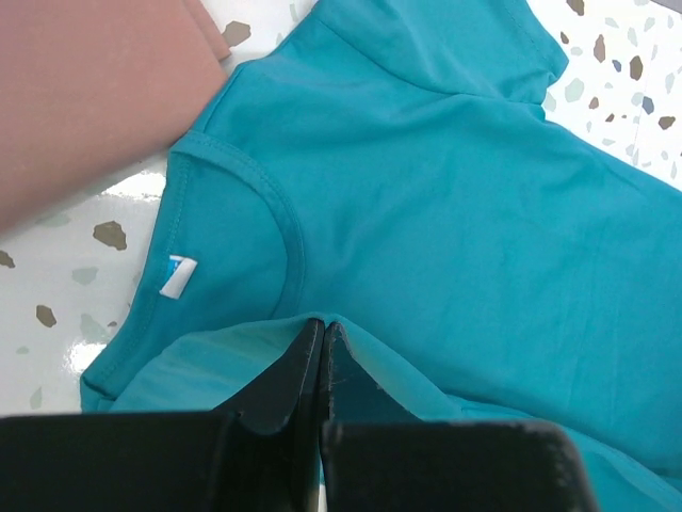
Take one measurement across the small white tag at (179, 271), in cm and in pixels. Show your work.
True size ≈ 2.6 cm
Endpoints: (172, 298), (184, 257)
Apparent size = √((184 - 172)² + (298 - 257)²) = 43 px
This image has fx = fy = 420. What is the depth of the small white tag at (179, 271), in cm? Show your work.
Distance = focal length · true size / apparent size = 420 · 2.6 / 43 = 25.4 cm
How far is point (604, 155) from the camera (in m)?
0.335
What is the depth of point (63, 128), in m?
0.202
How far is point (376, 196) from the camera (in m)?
0.284
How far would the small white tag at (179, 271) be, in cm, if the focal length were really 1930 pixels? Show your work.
Distance = focal length · true size / apparent size = 1930 · 2.6 / 43 = 116.7 cm
